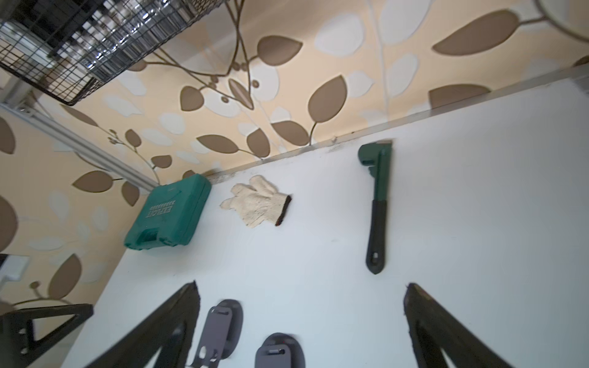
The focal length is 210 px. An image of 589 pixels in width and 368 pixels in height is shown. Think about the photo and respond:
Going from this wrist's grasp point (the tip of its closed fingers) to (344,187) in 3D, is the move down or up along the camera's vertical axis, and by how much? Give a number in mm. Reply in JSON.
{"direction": "up", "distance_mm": 37}

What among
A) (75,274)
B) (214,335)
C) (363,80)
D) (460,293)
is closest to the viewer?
(460,293)

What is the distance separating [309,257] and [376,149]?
0.712ft

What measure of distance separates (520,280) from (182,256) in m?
0.637

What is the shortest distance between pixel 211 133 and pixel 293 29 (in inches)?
12.89

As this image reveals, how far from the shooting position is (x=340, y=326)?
289mm

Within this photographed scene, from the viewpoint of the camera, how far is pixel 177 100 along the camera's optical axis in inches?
19.29

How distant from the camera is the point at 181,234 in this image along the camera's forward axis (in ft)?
1.738

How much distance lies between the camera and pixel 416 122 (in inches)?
16.44

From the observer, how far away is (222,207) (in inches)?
22.05

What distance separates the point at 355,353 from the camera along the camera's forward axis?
0.266m

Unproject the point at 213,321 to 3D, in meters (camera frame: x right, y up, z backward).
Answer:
(-0.154, -0.238, -0.371)

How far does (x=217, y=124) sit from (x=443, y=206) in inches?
20.08

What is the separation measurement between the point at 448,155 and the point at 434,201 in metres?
0.088

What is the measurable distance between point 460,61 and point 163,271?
2.591 feet

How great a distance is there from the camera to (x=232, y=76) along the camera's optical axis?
43.1 cm

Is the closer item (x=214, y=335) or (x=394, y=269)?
(x=394, y=269)

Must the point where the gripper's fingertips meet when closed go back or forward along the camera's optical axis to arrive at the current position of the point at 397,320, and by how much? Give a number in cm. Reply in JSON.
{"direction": "forward", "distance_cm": 16.8}

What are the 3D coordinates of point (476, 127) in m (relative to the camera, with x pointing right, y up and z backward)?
(0.302, 0.083, -0.351)

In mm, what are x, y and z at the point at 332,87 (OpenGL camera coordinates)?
(69, 180, -428)

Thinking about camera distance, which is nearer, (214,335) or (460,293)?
(460,293)

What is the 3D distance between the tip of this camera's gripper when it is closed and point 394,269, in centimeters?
25.0

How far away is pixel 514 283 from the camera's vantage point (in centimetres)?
23.2

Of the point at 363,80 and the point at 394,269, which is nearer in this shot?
the point at 394,269

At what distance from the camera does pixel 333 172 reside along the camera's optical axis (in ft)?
1.448

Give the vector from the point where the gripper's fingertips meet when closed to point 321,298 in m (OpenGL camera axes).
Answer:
(0.033, -0.120, -0.224)

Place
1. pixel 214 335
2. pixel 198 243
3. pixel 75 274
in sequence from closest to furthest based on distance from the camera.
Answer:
1. pixel 214 335
2. pixel 198 243
3. pixel 75 274
